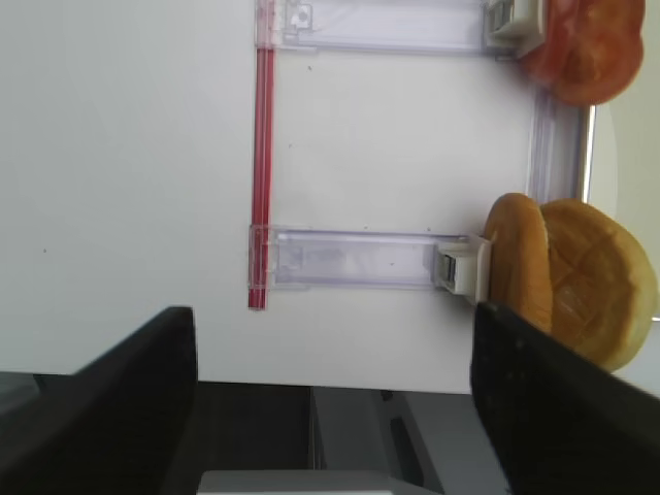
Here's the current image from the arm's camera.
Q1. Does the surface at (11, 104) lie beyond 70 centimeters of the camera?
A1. nope

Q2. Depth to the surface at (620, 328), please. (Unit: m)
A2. 0.234 meters

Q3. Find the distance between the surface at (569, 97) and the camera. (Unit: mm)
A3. 274 millimeters

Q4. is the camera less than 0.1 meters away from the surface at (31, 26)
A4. nope

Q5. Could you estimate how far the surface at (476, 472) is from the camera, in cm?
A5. 54.5 centimeters

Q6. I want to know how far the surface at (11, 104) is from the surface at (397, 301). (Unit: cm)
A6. 25.8 centimeters

